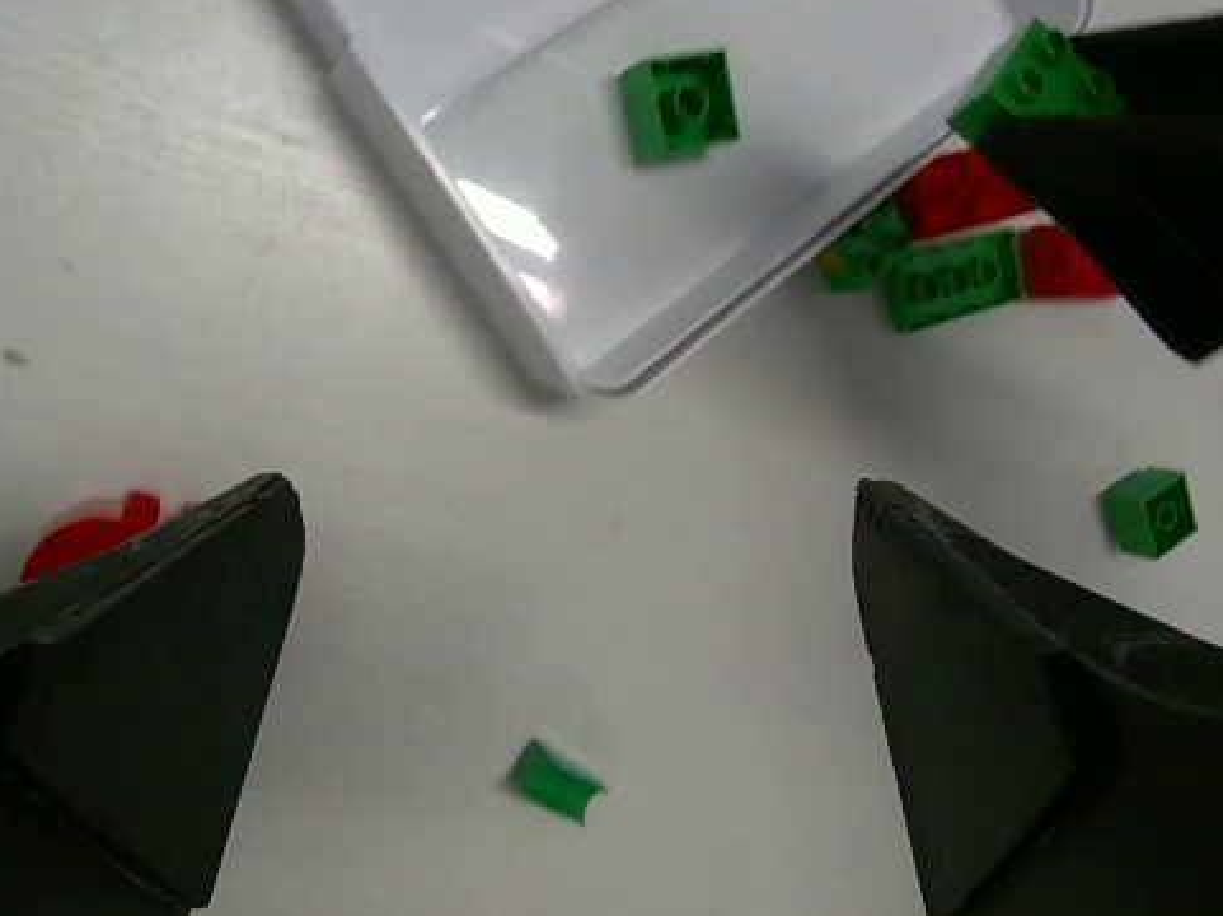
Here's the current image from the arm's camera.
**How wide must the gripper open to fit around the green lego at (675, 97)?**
38 millimetres

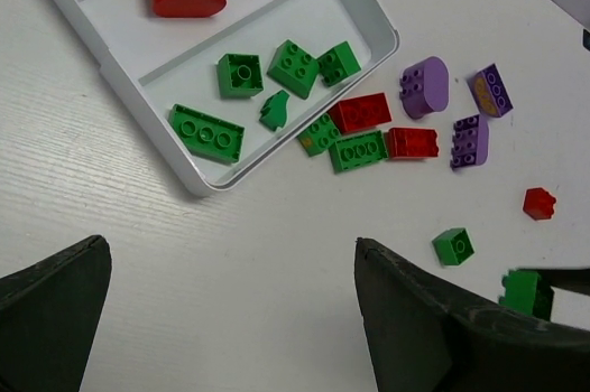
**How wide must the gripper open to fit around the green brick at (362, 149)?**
32 millimetres

